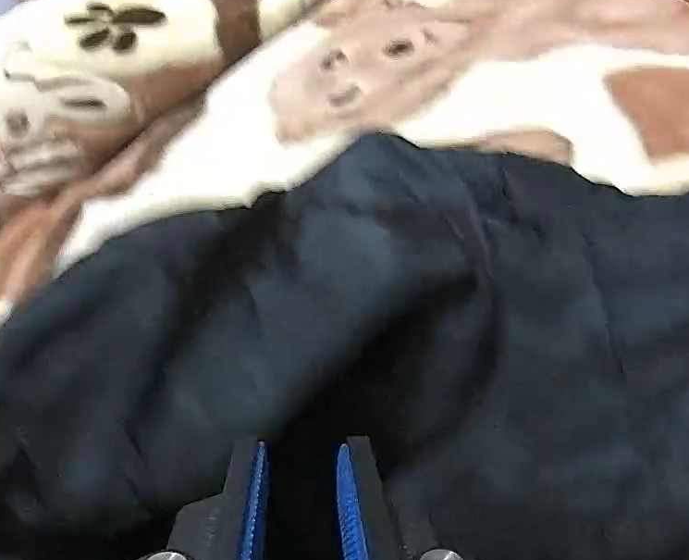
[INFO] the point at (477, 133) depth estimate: 40.6 cm
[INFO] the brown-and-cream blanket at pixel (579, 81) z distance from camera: 39.4 cm
